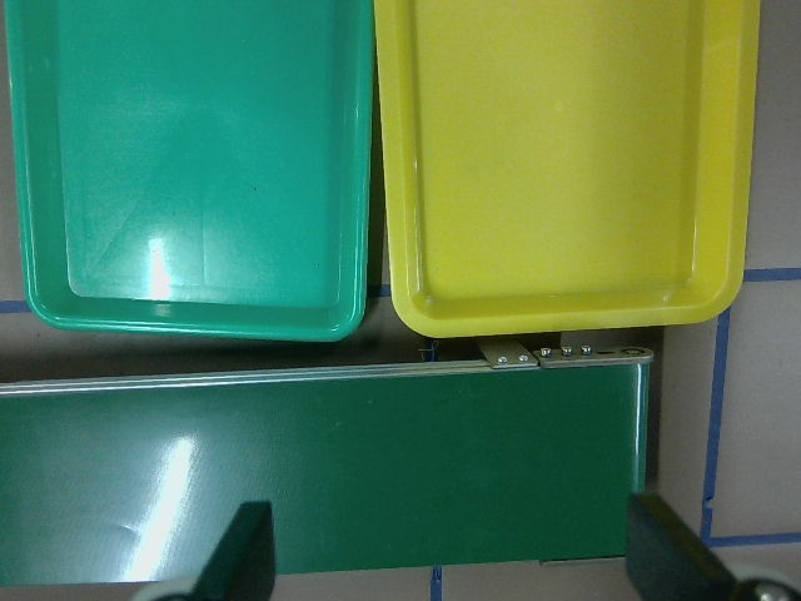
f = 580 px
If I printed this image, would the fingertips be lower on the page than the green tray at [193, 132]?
yes

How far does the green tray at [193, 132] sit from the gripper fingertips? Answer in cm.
37 centimetres

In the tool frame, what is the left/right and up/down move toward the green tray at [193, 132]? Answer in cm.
left: 17 centimetres, then up: 15 centimetres

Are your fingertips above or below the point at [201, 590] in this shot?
above

